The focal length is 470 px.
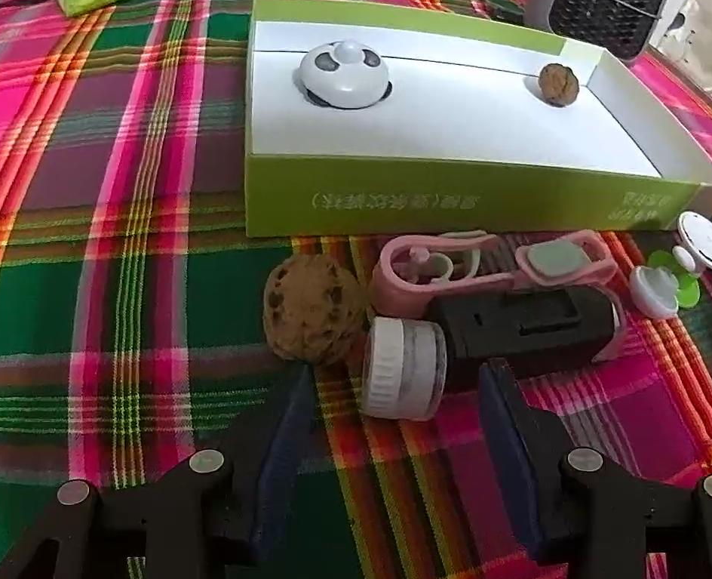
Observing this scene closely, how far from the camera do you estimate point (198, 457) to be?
80mm

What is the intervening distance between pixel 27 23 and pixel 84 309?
278mm

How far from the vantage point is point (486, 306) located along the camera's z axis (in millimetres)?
133

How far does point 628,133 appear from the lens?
255 millimetres

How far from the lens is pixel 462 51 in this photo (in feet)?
0.834

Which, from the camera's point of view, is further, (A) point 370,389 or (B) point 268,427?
(A) point 370,389

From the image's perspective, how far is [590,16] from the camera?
28.6 centimetres

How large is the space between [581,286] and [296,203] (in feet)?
0.327

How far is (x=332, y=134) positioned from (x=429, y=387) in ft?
0.424

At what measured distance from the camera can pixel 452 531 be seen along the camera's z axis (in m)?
0.112

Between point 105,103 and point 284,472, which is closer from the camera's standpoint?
point 284,472

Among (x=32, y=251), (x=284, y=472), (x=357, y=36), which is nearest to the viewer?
(x=284, y=472)

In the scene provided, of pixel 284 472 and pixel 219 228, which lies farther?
pixel 219 228

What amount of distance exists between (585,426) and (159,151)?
194 millimetres

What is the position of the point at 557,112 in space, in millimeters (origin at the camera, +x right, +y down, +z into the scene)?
(124, -108, 252)

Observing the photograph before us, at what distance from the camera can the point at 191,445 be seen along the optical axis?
0.382 feet

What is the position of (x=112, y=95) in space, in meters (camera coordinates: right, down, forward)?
(-0.127, -0.095, 0.199)

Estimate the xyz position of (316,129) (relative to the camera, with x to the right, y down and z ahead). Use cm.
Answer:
(-1.8, -7.1, 19.9)

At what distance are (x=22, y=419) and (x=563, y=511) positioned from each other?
140 mm

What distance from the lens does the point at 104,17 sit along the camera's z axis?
250 mm

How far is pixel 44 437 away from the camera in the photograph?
0.107 m

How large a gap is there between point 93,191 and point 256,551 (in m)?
0.152

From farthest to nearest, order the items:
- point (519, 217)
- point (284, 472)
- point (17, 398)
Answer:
1. point (519, 217)
2. point (17, 398)
3. point (284, 472)
